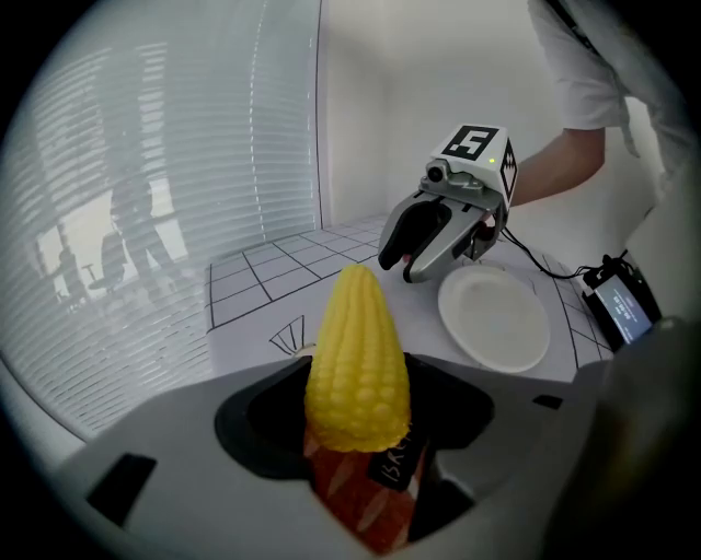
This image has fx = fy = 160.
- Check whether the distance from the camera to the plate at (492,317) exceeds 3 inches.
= Yep
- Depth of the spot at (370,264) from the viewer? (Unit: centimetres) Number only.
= 24.9
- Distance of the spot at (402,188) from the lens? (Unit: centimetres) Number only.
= 52.8
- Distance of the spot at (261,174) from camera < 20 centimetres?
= Nope
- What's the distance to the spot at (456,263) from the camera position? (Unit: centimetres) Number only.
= 25.0
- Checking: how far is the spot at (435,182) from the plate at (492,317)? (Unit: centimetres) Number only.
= 15.8
